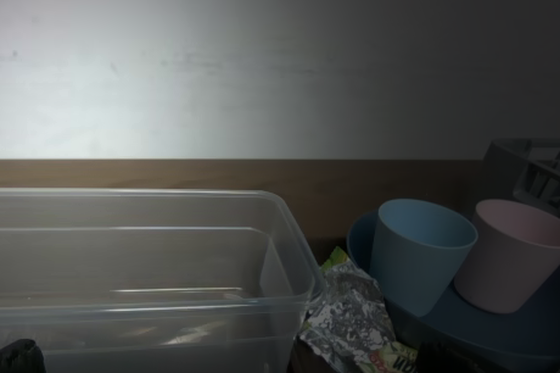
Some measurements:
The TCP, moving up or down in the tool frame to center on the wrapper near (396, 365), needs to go 5.7 inches down.
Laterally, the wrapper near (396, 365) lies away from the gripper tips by 4.7 inches right.
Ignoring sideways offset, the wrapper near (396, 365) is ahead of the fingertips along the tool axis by 5.4 inches.
